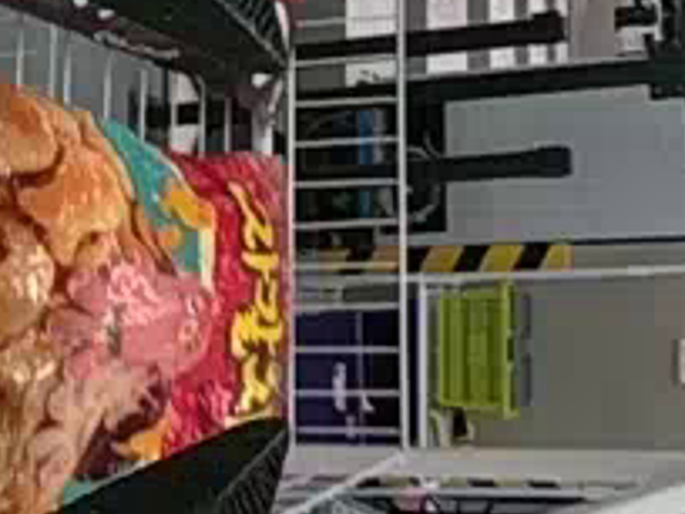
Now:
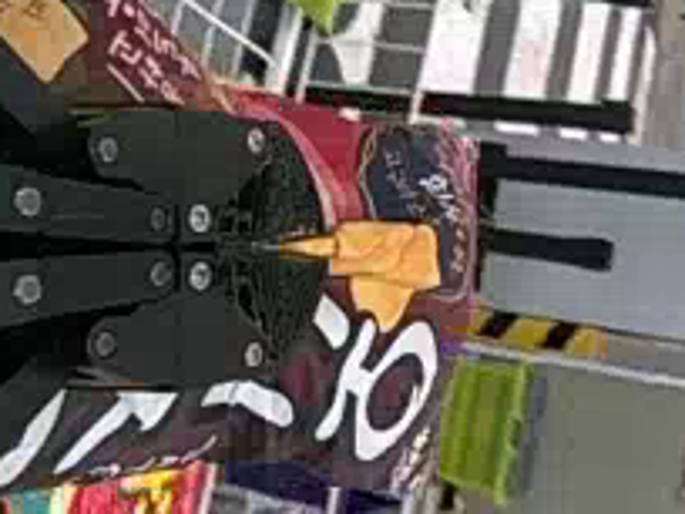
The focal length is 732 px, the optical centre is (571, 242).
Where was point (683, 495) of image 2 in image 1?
[677, 378]
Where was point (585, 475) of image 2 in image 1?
[584, 379]
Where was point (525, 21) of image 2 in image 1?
out of view
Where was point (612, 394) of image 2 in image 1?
[594, 300]
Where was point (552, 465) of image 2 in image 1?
[550, 377]
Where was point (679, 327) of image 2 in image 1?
[645, 224]
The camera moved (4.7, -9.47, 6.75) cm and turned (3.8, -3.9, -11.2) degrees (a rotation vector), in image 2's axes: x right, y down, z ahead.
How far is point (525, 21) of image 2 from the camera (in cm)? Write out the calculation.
In image 1: out of view, so can't triangulate
Depth ≈ 332.2 cm
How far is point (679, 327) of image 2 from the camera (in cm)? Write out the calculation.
In image 1: (645, 224)
Lens distortion: small
With the camera's turn undone = (645, 224) rotated by (-3.8, 3.9, 11.2) degrees = (693, 292)
Disparity in y = 292 − 327 = -35 px
Pixels from centre = 292 − 242 = 50 px
Depth = (focal length × move down − pixels from centre × move ahead) / disparity = (732 × (-9.47) − 50 × 6.75) / (-35) = (-6932.04 − 337.5) / (-35) = -7269.54 / (-35) = 207.7 cm
